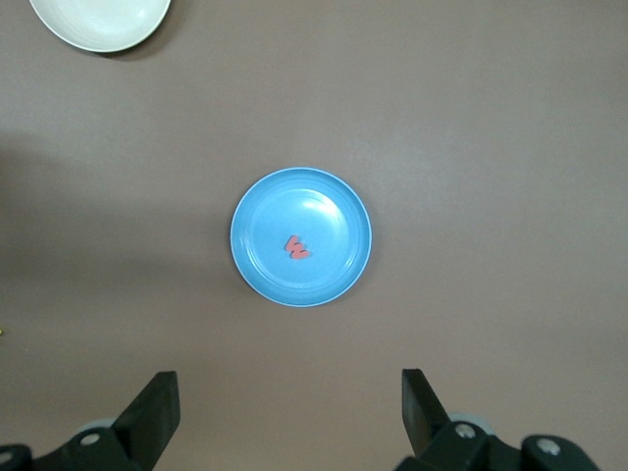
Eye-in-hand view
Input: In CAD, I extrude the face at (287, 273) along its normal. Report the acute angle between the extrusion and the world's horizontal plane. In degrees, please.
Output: Roughly 88°.
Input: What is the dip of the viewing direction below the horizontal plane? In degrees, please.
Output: Roughly 84°.
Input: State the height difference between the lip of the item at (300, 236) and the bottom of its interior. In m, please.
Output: Roughly 0.016 m.
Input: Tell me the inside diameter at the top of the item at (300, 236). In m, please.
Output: Roughly 0.186 m.
